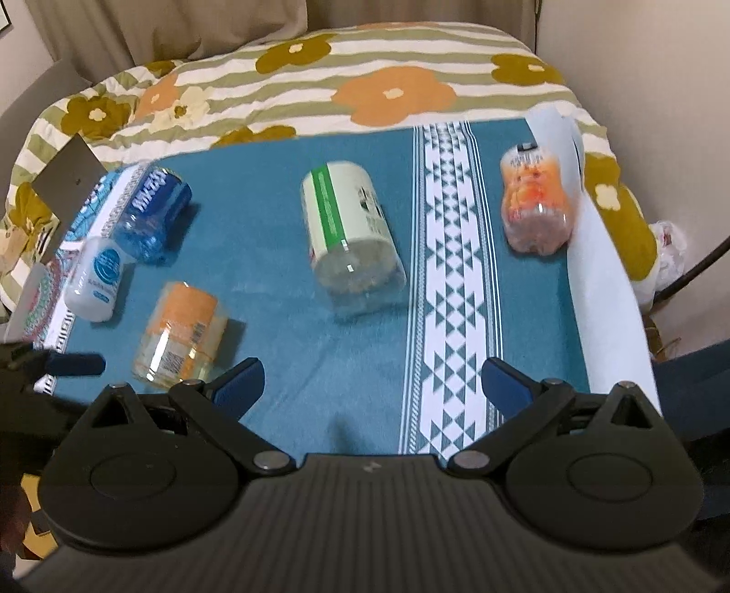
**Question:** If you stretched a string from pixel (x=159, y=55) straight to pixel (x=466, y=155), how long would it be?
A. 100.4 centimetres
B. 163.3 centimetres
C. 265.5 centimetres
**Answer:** B

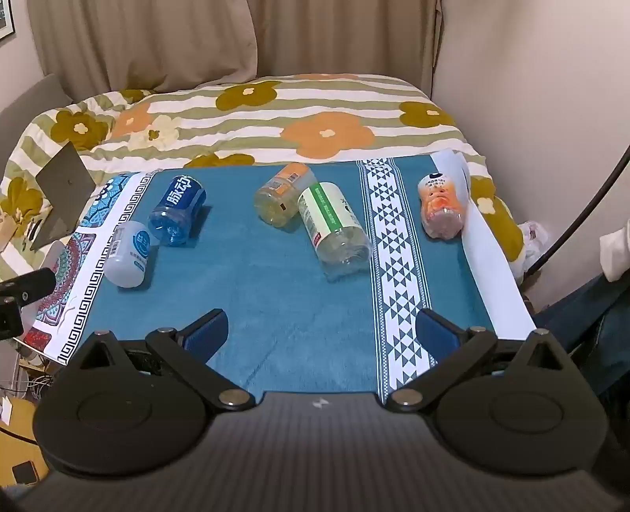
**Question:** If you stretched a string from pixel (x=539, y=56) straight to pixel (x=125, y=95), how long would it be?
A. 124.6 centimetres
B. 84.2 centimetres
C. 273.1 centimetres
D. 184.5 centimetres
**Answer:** D

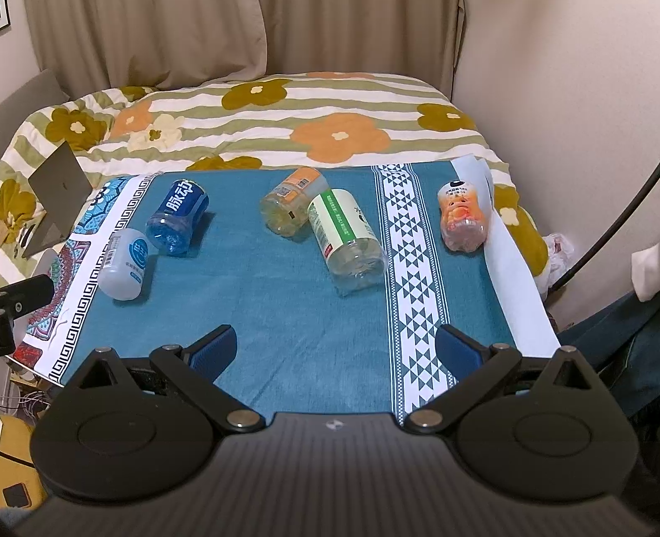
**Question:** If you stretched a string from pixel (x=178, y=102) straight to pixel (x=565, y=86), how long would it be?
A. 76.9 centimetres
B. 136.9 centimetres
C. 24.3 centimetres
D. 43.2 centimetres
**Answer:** B

